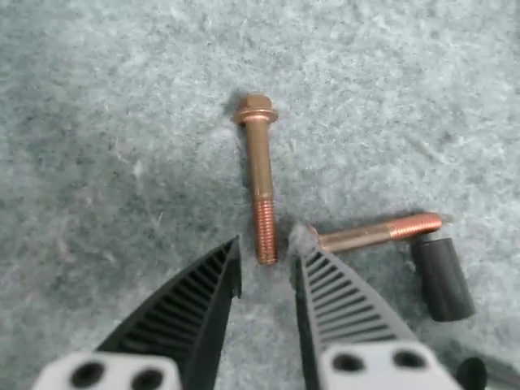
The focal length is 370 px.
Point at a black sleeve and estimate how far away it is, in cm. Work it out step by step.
Location: (444, 279)
Endpoints: (422, 284), (461, 271)
Size in the image = √((461 - 422)² + (284 - 271)²) = 41 px
Actual size ≈ 1.8 cm
Depth = focal length · actual size / size in the image = 370 · 1.8 / 41 = 16.2 cm
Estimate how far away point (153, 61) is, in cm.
17.4
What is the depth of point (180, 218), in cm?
15.8
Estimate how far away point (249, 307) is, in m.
0.154
